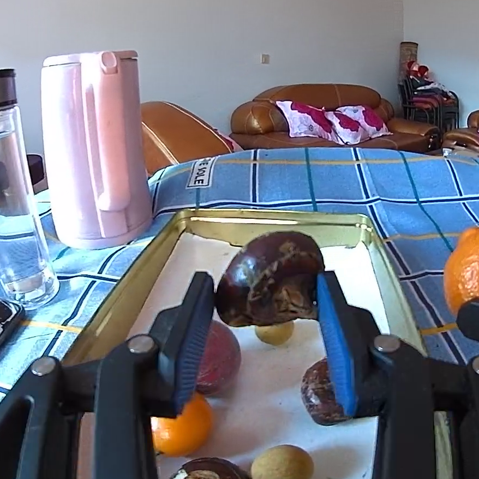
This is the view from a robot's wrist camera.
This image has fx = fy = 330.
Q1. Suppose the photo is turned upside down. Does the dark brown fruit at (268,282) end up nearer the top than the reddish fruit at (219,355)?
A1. no

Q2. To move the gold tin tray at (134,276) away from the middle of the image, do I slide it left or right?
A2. left

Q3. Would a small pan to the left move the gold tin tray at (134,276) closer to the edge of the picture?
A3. no

